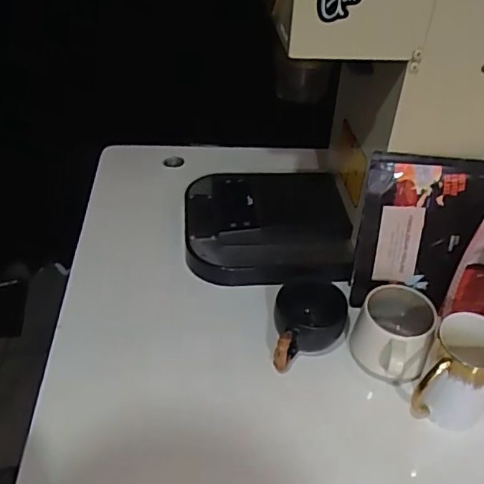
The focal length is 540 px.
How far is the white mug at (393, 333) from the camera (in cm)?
59.8
